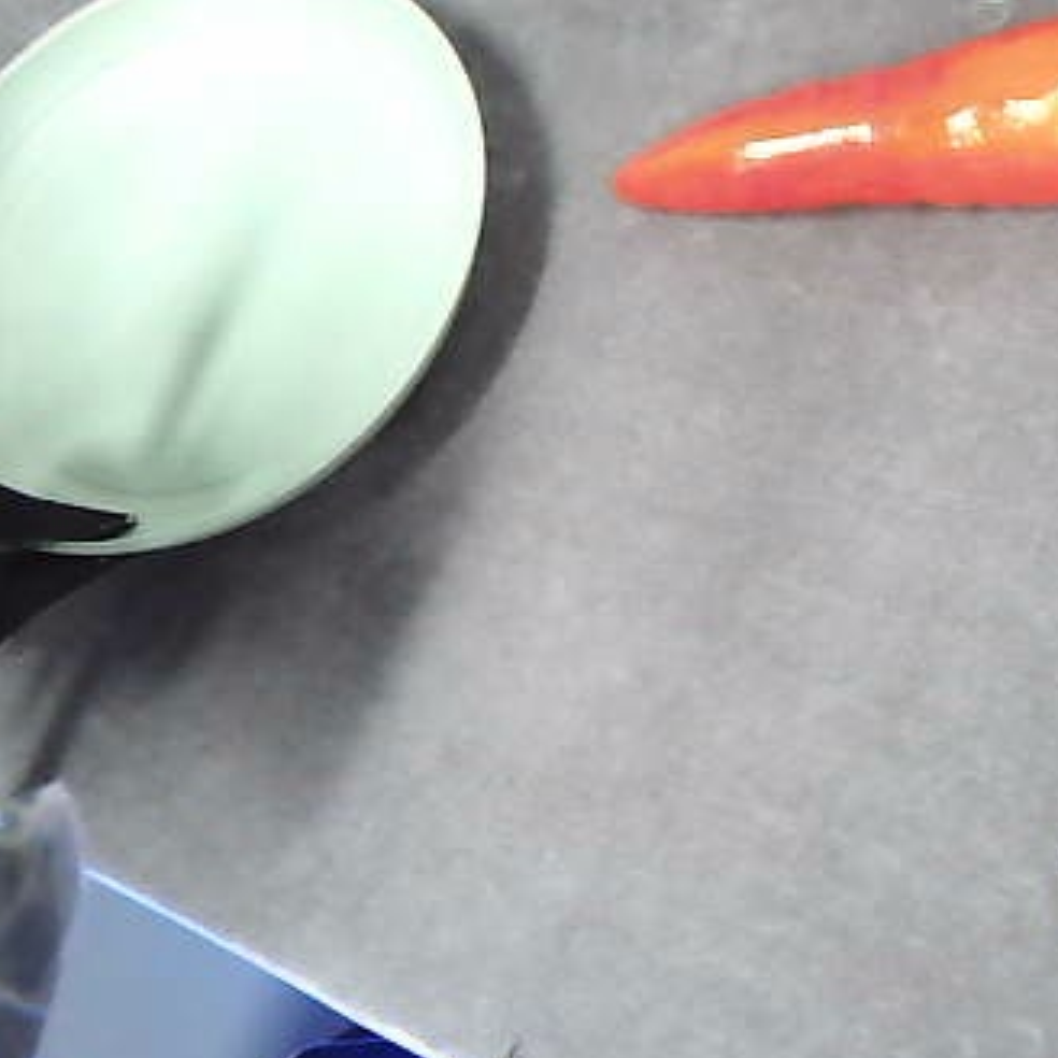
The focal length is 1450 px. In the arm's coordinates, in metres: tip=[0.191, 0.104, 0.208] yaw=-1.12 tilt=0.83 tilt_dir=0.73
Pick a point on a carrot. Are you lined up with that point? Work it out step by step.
Carrot: at (904, 114)
Spot straight below the gripper: (848, 1049)
Error right in the image ≈ 0.031 m
Error up in the image ≈ 0.209 m
Image right, in the arm's axes = (cos(yaw), sin(yaw)) = (cos(-1.12), sin(-1.12)) = (0.436, -0.900)
Image up, in the arm's axes = (-sin(yaw), cos(yaw)) = (0.900, 0.436)
Move = error right * image right + error up * image up = 0.031 * (0.436, -0.900) + 0.209 * (0.900, 0.436) = (0.202, 0.063) m
Goal = tip + move = (0.191, 0.104) + (0.202, 0.063) = (0.393, 0.167) m
Distance to move = sqrt(0.202^2 + 0.063^2) = 0.212 m
Lined up (within 0.02 m)? 0.212 >= 0.02, so no
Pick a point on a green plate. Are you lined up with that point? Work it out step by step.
Green plate: at (182, 243)
Spot straight below the gripper: (848, 1049)
Error right in the image ≈ -0.189 m
Error up in the image ≈ 0.238 m
Image right, in the arm's axes = (cos(yaw), sin(yaw)) = (cos(-1.12), sin(-1.12)) = (0.436, -0.900)
Image up, in the arm's axes = (-sin(yaw), cos(yaw)) = (0.900, 0.436)
Move = error right * image right + error up * image up = -0.189 * (0.436, -0.900) + 0.238 * (0.900, 0.436) = (0.132, 0.274) m
Goal = tip + move = (0.191, 0.104) + (0.132, 0.274) = (0.323, 0.378) m
Distance to move = sqrt(0.132^2 + 0.274^2) = 0.304 m
Lined up (within 0.02 m)? 0.304 >= 0.02, so no
